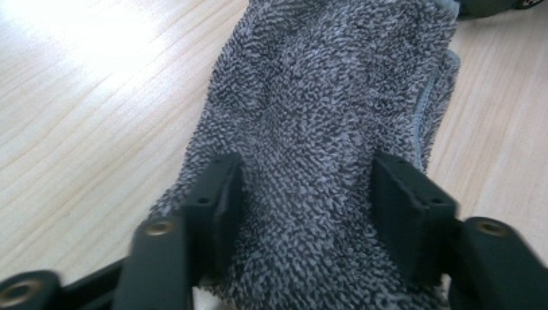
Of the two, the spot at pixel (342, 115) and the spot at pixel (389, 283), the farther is the spot at pixel (342, 115).
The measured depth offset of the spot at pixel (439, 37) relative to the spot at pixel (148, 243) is 6.0 centimeters.
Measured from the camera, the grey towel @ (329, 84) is 10.5 centimeters away.
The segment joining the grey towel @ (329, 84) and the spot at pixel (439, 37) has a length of 5.7 centimeters.
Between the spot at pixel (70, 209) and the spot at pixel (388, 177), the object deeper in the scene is the spot at pixel (70, 209).
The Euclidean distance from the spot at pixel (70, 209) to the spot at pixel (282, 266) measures 9.2 centimeters.
